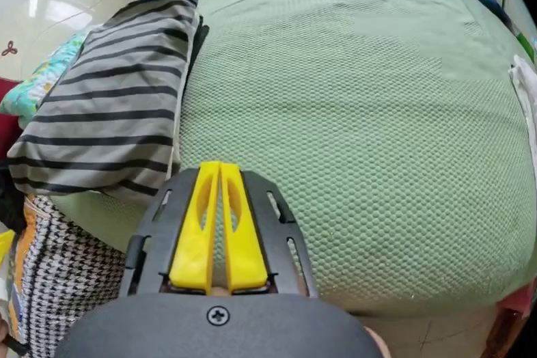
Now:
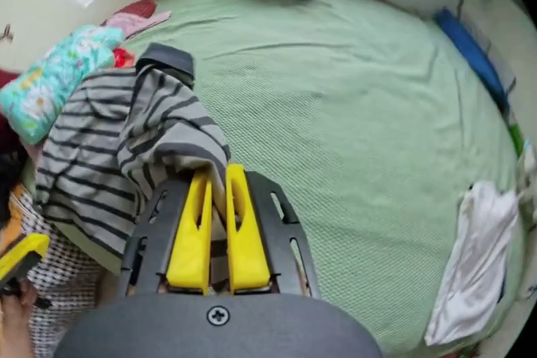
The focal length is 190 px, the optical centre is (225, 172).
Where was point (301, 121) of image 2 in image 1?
[334, 24]
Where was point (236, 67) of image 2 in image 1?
[249, 7]
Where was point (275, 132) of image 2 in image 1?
[311, 35]
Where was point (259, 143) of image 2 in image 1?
[298, 46]
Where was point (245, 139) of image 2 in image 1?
[281, 47]
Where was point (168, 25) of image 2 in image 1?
hidden
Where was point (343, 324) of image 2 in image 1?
on the gripper
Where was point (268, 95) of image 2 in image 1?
[290, 13]
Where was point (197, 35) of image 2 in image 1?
[201, 3]
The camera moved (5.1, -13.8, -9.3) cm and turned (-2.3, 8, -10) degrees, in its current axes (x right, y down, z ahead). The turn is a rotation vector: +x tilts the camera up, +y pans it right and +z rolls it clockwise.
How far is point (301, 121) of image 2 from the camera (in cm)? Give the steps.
Same point in image 1: (334, 24)
Lens distortion: too large to triangulate
Estimated depth ≈ 35.6 cm
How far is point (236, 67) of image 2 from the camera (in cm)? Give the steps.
Same point in image 1: (249, 7)
Lens distortion: too large to triangulate
Estimated depth ≈ 45.2 cm
